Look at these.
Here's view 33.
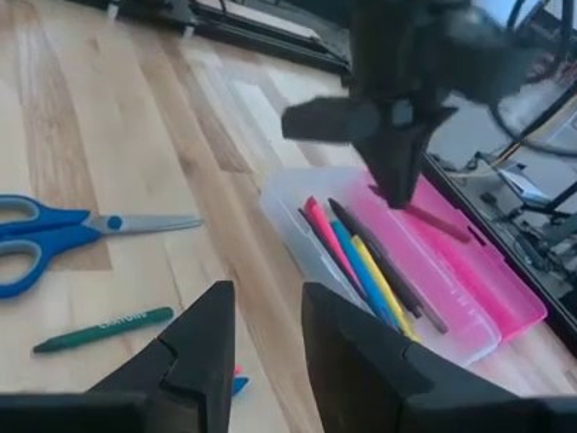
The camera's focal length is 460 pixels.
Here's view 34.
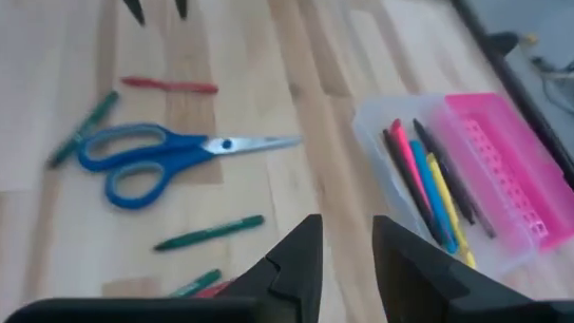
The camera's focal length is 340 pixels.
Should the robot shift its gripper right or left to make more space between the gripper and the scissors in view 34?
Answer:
Right
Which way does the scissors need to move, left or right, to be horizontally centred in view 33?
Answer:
Right
